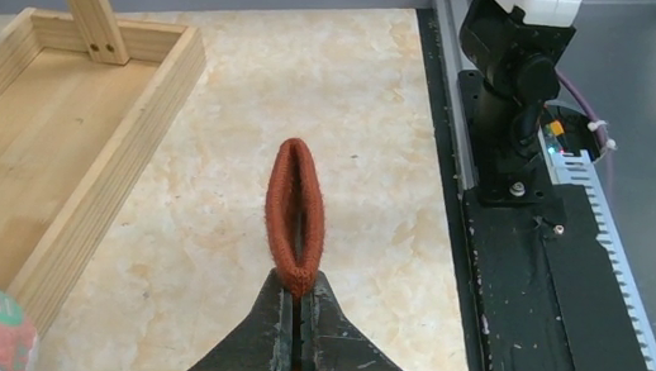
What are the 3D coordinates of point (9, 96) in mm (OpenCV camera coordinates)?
(-378, -105, 632)

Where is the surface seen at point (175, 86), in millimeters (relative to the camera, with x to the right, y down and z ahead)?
(-170, -109, 606)

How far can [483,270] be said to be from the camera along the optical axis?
0.474 metres

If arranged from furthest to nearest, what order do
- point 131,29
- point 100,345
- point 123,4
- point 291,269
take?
point 123,4
point 131,29
point 100,345
point 291,269

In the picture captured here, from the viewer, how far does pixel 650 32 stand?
2.314 feet

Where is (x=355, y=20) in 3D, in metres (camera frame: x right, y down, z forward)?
(0.035, -0.217, 0.739)

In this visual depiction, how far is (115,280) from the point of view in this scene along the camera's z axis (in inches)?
18.39

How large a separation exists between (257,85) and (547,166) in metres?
0.330

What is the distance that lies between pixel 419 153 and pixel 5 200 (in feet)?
1.375

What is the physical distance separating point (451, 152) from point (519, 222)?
0.353 feet

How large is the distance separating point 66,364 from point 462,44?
43.8 centimetres

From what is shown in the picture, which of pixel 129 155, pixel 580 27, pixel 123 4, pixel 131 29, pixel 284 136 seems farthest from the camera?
pixel 123 4

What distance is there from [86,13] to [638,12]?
68.9cm

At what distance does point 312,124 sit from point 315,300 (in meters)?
0.494

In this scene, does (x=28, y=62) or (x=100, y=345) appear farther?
(x=28, y=62)

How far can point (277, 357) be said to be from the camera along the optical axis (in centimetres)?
8.7

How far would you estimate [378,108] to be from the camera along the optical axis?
0.621m

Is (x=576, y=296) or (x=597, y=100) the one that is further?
(x=597, y=100)

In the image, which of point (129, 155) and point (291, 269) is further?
point (129, 155)

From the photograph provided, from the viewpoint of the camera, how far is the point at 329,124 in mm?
602

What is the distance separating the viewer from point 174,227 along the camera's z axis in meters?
0.507

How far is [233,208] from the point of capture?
523mm

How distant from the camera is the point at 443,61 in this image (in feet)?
2.229
